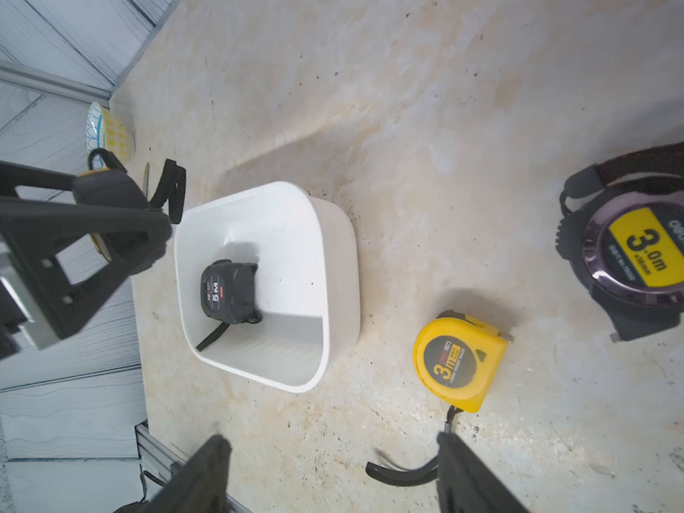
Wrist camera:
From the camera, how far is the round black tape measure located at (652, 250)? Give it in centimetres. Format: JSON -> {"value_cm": 13.8}
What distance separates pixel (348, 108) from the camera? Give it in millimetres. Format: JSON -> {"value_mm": 273}
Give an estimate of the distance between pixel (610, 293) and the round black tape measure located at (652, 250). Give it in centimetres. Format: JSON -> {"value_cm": 2.4}
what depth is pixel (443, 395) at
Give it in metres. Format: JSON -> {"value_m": 0.210}
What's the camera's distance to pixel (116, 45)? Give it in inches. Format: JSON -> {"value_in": 21.8}
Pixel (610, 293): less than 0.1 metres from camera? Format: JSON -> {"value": false}
